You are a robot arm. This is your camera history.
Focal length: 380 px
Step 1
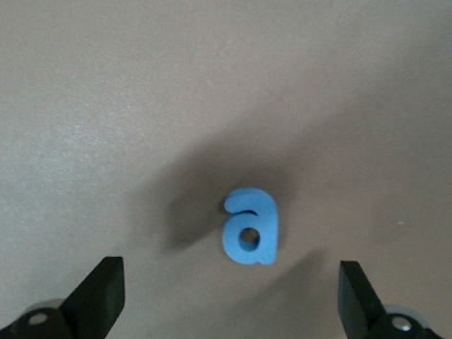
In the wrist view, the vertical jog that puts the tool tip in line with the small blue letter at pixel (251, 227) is 0.02m up.
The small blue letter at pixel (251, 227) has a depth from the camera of 0.17m.
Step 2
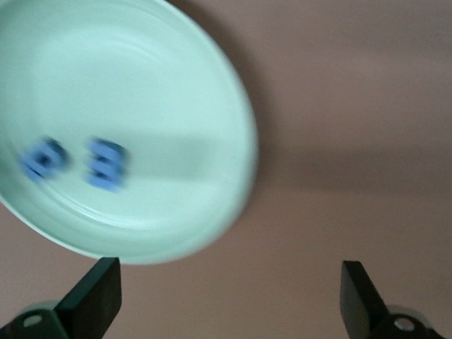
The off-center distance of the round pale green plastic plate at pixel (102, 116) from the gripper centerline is 0.10m left.
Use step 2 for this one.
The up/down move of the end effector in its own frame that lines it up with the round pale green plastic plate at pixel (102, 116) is 0.07m up.
